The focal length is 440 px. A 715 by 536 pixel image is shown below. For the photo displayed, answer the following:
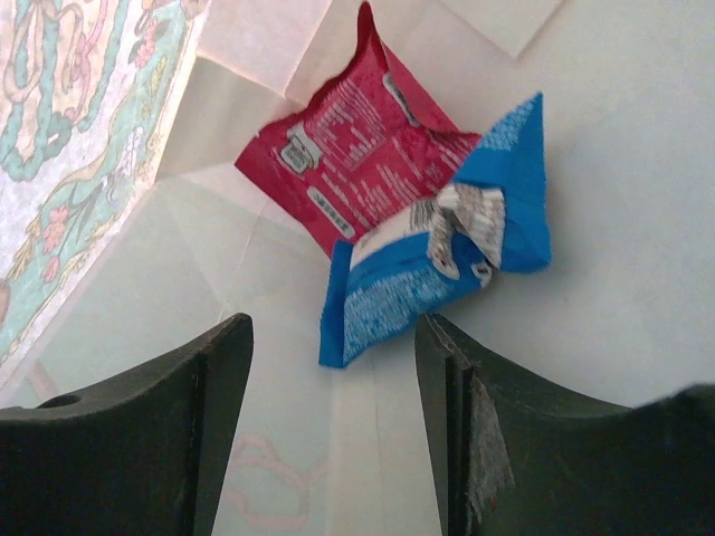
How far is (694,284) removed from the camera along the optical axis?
105 mm

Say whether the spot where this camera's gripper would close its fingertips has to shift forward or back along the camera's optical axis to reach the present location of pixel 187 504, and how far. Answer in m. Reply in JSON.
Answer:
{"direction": "back", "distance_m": 0.059}

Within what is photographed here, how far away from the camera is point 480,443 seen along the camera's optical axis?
8.4 centimetres

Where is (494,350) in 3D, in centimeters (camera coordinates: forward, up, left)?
(14.8, -2.6, -4.6)

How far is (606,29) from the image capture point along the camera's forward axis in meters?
0.149

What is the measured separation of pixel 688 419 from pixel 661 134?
0.374ft

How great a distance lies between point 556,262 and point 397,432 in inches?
3.55

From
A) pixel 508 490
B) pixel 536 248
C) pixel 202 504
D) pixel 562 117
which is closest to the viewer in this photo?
pixel 508 490

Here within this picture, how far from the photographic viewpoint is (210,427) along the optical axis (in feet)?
0.346

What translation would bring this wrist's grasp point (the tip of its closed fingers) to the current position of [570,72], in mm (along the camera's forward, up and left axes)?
(8, 89, -85)

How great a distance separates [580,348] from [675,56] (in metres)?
0.090

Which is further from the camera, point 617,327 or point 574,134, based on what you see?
point 574,134

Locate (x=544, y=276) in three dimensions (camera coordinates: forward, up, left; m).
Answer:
(0.141, -0.001, -0.060)

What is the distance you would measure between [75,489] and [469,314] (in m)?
0.133

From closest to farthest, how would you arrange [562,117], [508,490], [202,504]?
[508,490] < [202,504] < [562,117]

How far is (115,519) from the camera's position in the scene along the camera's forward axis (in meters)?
0.066

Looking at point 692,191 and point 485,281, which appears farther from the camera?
point 485,281

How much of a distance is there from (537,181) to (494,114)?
70 millimetres

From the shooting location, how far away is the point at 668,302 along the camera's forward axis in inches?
4.25

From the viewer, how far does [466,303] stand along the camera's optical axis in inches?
6.56

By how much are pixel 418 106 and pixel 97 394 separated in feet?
0.448

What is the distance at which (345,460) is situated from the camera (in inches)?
7.85

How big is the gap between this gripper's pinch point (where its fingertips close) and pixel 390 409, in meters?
0.058

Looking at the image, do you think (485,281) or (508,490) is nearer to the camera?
(508,490)

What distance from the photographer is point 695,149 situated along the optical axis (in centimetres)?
11.4

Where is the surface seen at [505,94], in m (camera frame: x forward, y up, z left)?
(0.183, 0.075, -0.062)

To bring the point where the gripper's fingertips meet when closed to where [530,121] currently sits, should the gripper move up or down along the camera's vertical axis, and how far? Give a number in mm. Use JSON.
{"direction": "up", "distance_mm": 61}
